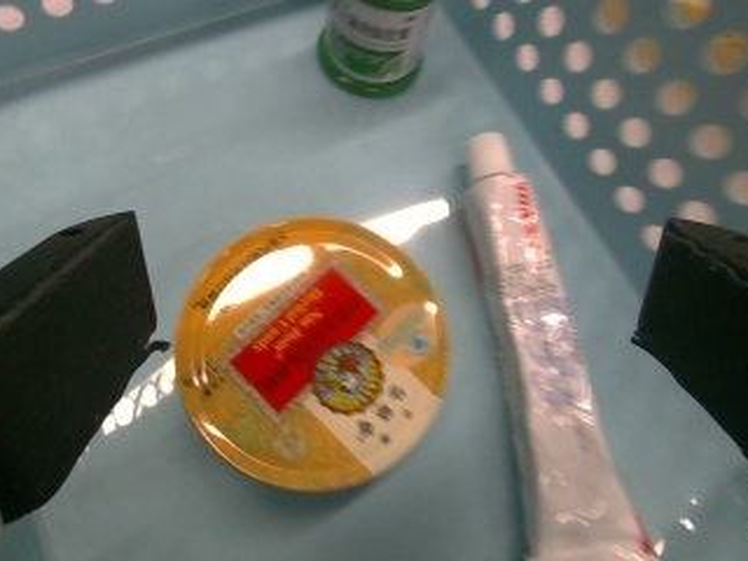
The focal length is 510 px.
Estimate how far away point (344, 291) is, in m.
0.134
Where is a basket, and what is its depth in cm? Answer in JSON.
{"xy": [160, 129], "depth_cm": 17.0}
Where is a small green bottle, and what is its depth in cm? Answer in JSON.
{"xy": [377, 40], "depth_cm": 16.1}
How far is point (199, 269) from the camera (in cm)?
15.6
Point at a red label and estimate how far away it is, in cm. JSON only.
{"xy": [314, 351], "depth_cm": 12.8}
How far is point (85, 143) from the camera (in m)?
0.165
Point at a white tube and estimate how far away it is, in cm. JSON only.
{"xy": [538, 375], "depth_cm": 14.1}
